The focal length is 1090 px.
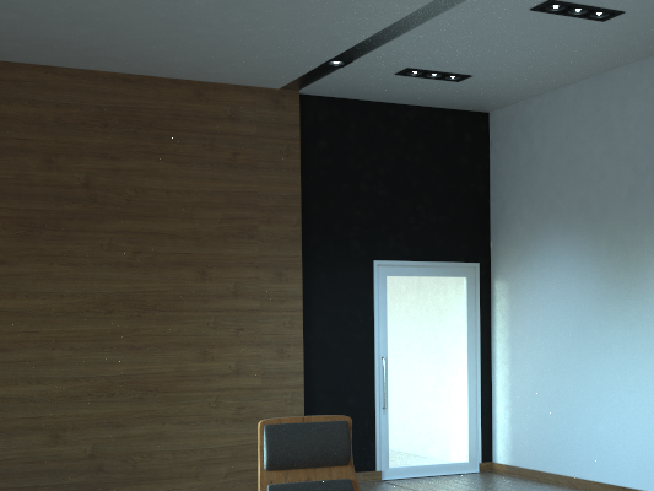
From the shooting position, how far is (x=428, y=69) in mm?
9529

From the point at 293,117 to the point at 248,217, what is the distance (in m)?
1.05

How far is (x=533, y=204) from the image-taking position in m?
10.5

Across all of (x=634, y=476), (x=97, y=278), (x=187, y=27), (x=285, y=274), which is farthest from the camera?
(x=285, y=274)

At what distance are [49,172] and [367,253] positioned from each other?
119 inches

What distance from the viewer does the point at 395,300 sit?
10.8 meters

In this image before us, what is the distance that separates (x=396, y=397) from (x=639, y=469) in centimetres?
269

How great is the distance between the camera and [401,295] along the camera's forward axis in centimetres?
1081

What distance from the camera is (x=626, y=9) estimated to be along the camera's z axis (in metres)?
7.73

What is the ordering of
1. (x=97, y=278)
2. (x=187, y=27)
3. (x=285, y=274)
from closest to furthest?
(x=187, y=27)
(x=97, y=278)
(x=285, y=274)

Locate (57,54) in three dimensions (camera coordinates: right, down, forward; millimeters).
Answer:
(-2141, -1504, 9173)

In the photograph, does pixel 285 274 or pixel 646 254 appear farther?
pixel 285 274

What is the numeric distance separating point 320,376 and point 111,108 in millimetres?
3052

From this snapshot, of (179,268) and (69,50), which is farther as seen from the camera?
(179,268)

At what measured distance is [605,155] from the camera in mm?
9503

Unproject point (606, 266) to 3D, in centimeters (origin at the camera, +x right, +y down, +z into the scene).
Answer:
(246, 18, 942)

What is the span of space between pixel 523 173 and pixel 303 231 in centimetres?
224

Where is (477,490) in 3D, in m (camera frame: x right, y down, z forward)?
(1.37, 2.23, 9.71)

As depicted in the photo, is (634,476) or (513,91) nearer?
(634,476)

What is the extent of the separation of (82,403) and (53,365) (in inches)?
15.9

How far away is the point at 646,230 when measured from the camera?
895 centimetres

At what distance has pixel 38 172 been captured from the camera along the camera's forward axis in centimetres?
943

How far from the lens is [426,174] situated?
10987 millimetres
